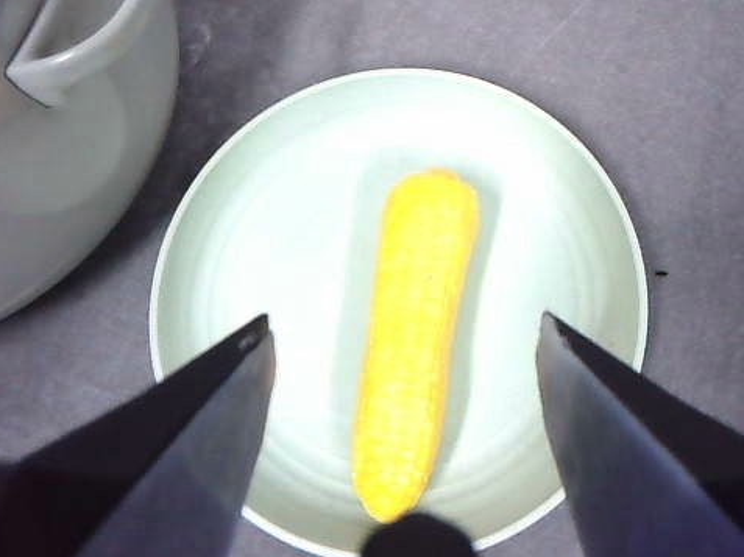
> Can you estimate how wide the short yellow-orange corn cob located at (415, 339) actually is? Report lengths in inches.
~1.3 in
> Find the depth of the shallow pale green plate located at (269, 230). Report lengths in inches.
~12.5 in
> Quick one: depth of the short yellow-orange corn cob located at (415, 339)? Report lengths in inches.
~10.4 in
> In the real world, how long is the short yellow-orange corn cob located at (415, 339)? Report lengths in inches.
~5.3 in
